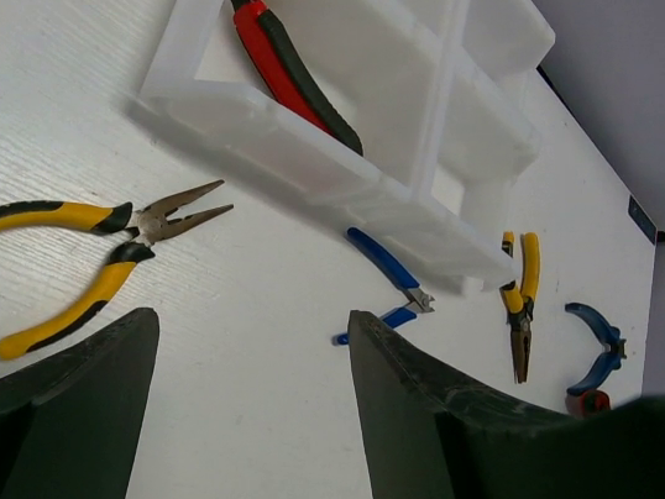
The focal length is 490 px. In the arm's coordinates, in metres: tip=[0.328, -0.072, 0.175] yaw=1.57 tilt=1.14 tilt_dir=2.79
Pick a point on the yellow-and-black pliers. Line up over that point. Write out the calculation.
Yellow-and-black pliers: pixel (108, 284)
Spot straight below the gripper: (95, 325)
Gap right in the picture ≈ 0.002 m
Gap up in the picture ≈ 0.023 m
Picture right, in the arm's axes = (cos(yaw), sin(yaw)) = (cos(1.57), sin(1.57)) = (0.001, 1.000)
Picture up, in the arm's axes = (-sin(yaw), cos(yaw)) = (-1.000, 0.001)
Move = gap right * picture right + gap up * picture up = 0.002 * (0.001, 1.000) + 0.023 * (-1.000, 0.001) = (-0.023, 0.002) m
Goal = tip + move = (0.328, -0.072) + (-0.023, 0.002) = (0.305, -0.070) m
Distance to move = sqrt((-0.023)^2 + 0.002^2) = 0.023 m
Lined up before the move (within 0.02 m)? 0.023 >= 0.02, so no
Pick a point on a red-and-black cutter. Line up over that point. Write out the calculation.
Red-and-black cutter: pixel (284, 63)
Spot straight below the gripper: (95, 325)
Gap right in the picture ≈ 0.102 m
Gap up in the picture ≈ 0.174 m
Picture right, in the arm's axes = (cos(yaw), sin(yaw)) = (cos(1.57), sin(1.57)) = (0.001, 1.000)
Picture up, in the arm's axes = (-sin(yaw), cos(yaw)) = (-1.000, 0.001)
Move = gap right * picture right + gap up * picture up = 0.102 * (0.001, 1.000) + 0.174 * (-1.000, 0.001) = (-0.174, 0.102) m
Goal = tip + move = (0.328, -0.072) + (-0.174, 0.102) = (0.154, 0.030) m
Distance to move = sqrt((-0.174)^2 + 0.102^2) = 0.202 m
Lined up before the move (within 0.02 m)? 0.202 >= 0.02, so no
